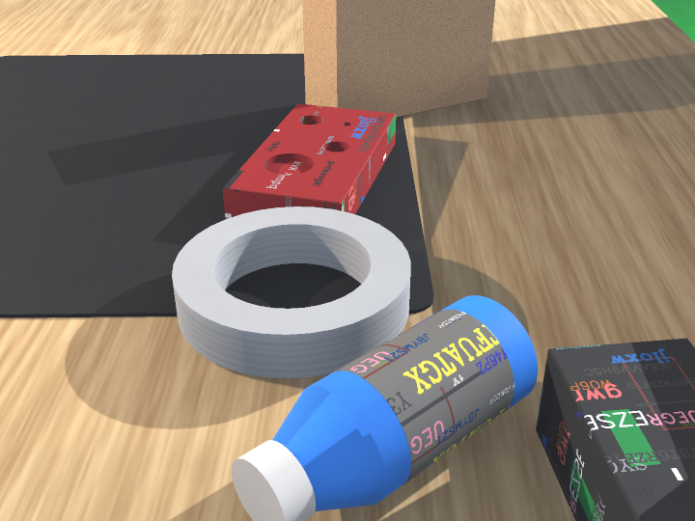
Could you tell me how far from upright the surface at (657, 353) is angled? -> 90°
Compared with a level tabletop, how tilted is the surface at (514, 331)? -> 36°
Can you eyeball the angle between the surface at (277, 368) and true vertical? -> 0°
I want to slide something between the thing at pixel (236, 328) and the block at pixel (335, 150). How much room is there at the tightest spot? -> 1cm
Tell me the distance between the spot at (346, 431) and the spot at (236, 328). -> 9cm
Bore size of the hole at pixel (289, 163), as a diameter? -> 3cm
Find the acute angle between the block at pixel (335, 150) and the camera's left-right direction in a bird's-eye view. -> 74°
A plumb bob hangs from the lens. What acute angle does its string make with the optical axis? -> 58°
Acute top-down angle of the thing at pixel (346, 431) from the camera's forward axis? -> 48°
